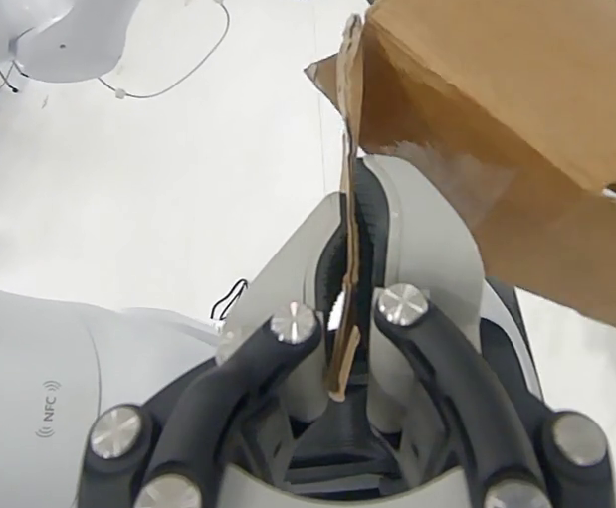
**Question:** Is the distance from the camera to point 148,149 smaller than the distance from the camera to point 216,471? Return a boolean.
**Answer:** False

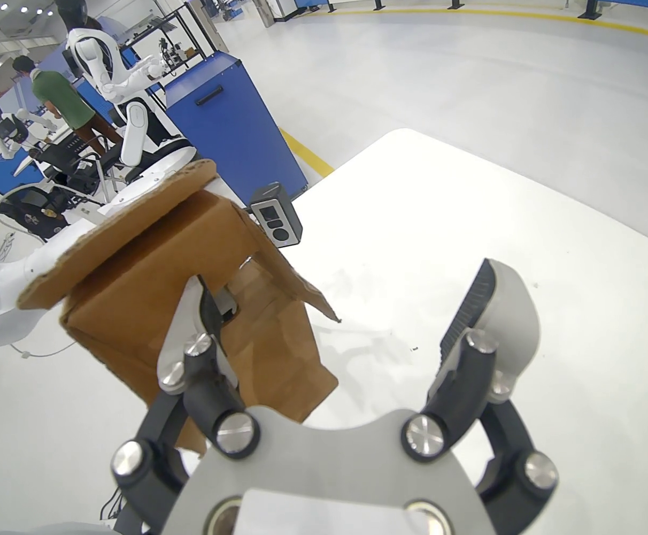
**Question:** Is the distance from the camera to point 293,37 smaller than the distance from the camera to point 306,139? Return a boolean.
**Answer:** False

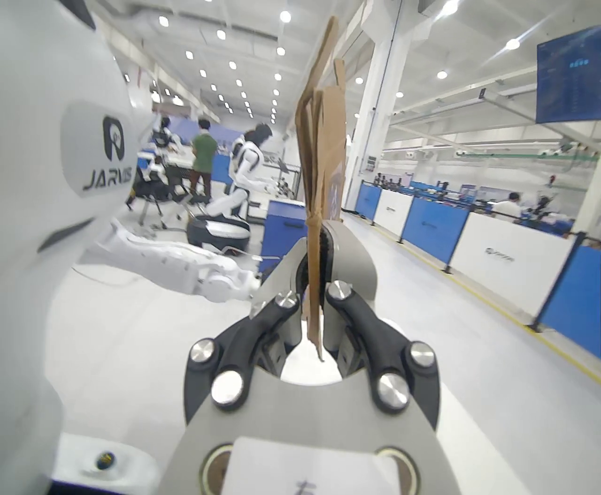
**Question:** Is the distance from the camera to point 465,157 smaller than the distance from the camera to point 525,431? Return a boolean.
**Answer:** False

